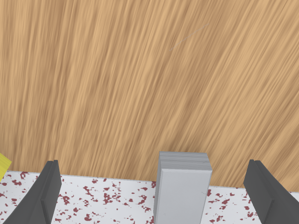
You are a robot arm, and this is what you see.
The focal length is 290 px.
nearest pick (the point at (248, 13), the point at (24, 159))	The point at (248, 13).
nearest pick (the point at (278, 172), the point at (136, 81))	The point at (136, 81).
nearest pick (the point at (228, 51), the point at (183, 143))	The point at (228, 51).
